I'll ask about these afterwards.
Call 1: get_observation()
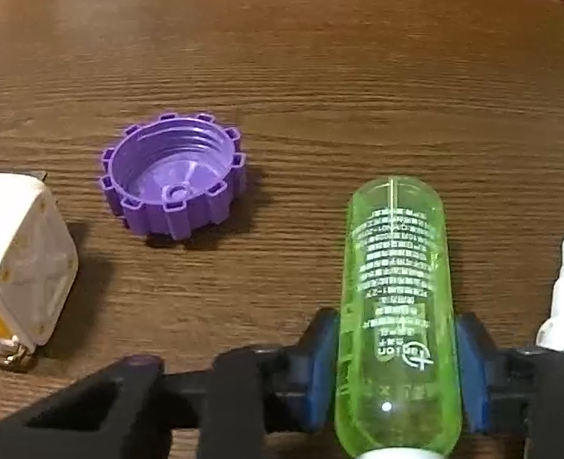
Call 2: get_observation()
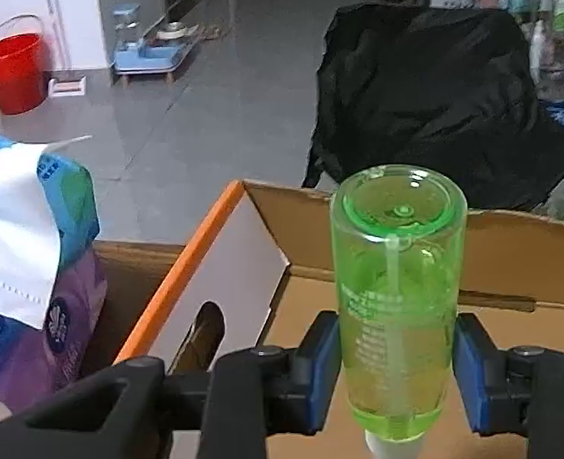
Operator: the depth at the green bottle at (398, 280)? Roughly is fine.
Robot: roughly 0.12 m
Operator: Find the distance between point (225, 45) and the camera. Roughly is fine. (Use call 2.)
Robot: roughly 2.93 m
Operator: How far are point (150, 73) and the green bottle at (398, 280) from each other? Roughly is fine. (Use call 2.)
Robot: roughly 2.70 m
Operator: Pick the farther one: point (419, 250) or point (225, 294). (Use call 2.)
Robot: point (225, 294)
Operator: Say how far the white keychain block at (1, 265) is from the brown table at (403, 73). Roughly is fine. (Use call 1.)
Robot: roughly 0.21 m
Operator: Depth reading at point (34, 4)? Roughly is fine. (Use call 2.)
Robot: roughly 2.37 m
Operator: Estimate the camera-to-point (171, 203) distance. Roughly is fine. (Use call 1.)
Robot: roughly 0.19 m
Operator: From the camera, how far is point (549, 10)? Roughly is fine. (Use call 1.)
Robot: roughly 0.33 m
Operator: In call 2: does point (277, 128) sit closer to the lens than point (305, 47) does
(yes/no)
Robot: yes
